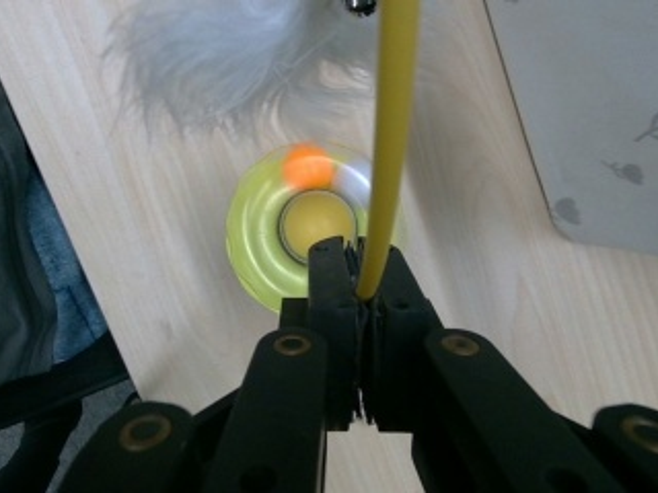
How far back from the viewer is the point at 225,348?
0.28 meters

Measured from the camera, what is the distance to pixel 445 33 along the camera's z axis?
27.7 cm

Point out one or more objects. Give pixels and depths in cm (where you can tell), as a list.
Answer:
- grey-white feather tuft (206, 56): 25.6 cm
- tabletop (175, 237): 26.9 cm
- orange ball (307, 165)
- thin yellow stick (395, 132)
- round yellow toy (256, 247)

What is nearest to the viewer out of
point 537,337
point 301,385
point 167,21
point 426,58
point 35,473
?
point 301,385

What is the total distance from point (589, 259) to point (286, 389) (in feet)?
0.98

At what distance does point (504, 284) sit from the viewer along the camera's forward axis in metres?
0.30

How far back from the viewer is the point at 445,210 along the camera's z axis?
0.29 meters

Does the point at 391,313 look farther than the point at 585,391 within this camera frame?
No

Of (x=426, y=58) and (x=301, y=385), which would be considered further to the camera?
(x=426, y=58)

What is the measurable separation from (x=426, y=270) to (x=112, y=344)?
29.5 centimetres

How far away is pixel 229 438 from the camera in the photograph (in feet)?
0.18

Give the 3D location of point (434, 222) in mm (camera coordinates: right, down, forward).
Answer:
(67, -15, 288)

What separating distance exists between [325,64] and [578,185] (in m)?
0.16

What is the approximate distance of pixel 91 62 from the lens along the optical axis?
253mm

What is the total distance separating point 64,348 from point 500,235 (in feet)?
1.08

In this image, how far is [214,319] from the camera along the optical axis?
0.907 ft

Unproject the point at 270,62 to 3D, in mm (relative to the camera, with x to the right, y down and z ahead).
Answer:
(-34, -108, 259)

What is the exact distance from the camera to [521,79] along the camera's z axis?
0.27m
